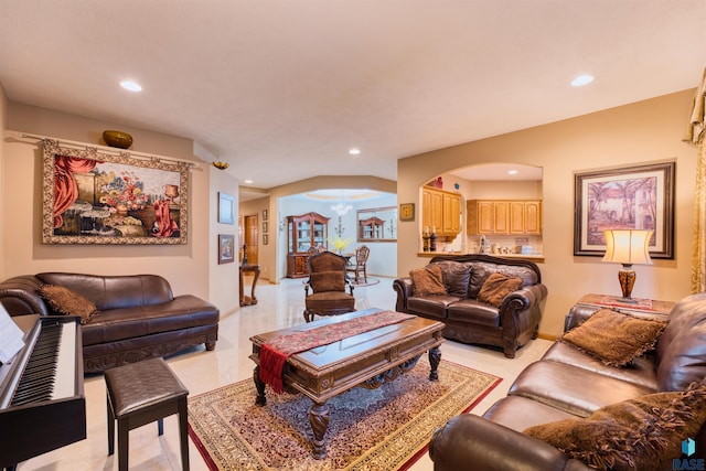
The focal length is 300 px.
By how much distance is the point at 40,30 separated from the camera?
2014 mm

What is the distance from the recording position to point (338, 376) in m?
1.84

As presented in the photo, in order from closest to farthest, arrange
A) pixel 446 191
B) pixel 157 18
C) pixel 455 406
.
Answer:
pixel 157 18, pixel 455 406, pixel 446 191

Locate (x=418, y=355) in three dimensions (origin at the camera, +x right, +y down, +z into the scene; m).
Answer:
(0.53, 0.97, 2.37)

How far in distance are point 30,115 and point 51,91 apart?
2.09 ft

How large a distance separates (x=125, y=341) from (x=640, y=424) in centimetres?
355

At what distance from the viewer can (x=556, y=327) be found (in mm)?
3691

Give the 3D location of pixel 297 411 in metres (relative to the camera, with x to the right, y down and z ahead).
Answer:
(-0.41, 1.30, 2.17)

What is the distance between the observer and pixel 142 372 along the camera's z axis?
1719 mm

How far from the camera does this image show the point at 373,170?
625cm

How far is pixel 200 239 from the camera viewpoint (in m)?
4.28

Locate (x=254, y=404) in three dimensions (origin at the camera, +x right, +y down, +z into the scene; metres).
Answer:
(-0.76, 1.29, 2.26)

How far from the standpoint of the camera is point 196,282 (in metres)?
4.24

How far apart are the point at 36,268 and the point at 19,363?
9.23 ft

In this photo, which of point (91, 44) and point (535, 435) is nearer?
point (535, 435)

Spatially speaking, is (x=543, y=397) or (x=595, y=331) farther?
(x=595, y=331)

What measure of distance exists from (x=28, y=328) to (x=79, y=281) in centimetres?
182

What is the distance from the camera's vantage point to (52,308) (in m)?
2.55

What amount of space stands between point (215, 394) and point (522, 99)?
3974 mm

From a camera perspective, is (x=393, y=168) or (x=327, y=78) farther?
(x=393, y=168)

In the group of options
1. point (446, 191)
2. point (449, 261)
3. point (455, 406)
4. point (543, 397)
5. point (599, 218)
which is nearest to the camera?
point (543, 397)

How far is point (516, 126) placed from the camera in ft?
12.4

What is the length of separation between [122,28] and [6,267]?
281 cm
